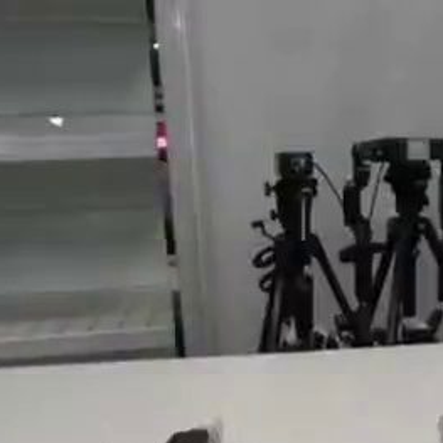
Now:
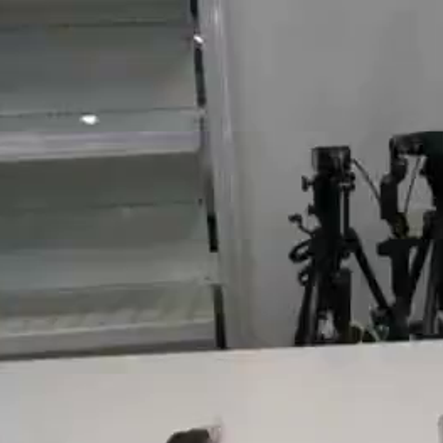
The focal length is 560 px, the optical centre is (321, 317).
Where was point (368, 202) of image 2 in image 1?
[331, 208]
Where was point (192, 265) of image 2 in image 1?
[151, 271]
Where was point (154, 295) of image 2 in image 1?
[114, 301]
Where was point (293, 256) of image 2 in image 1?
[257, 262]
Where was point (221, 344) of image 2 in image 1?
[180, 351]
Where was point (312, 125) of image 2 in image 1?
[274, 129]
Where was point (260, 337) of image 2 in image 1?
[220, 344]
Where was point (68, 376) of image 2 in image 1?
[14, 387]
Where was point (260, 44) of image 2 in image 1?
[224, 48]
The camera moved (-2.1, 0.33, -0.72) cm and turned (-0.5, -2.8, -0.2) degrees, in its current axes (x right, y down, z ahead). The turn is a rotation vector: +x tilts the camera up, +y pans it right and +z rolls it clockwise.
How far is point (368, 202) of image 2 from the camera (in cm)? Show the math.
In image 1: (331, 208)
Lens distortion: small
With the camera's turn undone = (331, 208) rotated by (0.5, 2.8, 0.2) degrees = (359, 203)
Disparity in x = 359 − 368 = -9 px, too small to triangulate
Estimated depth ≈ 162.7 cm
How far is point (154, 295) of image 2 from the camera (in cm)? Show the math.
In image 1: (114, 301)
Lens distortion: small
With the camera's turn undone = (114, 301) rotated by (0.5, 2.8, 0.2) degrees = (145, 296)
Disparity in x = 145 − 154 = -9 px, too small to triangulate
Estimated depth ≈ 134.7 cm
